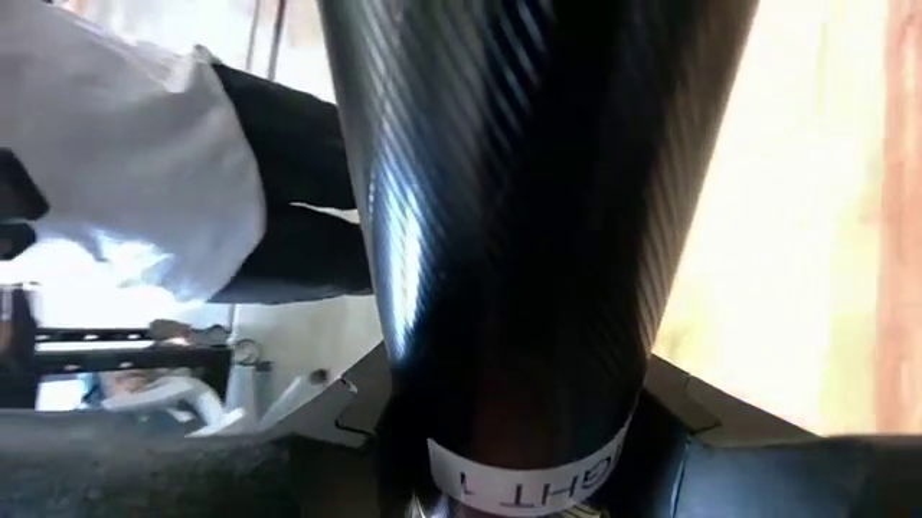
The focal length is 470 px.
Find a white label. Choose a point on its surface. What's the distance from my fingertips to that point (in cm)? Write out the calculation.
Where the fingertips would meet: pixel (502, 338), depth ≈ 10.9 cm
White label: pixel (504, 491), depth ≈ 6.8 cm
Forward = object depth − fingertip depth = 6.8 − 10.9 = -4.1 cm
Right of the fingertips ≈ -0.4 cm
Down from the fingertips ≈ 1.5 cm
Total distance = √(forward² + right² + down²) = √((-4.1)² + (-0.4)² + 1.5²) = 4.4 cm
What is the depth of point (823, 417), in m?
0.259
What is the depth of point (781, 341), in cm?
27.6
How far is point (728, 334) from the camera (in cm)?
29.5
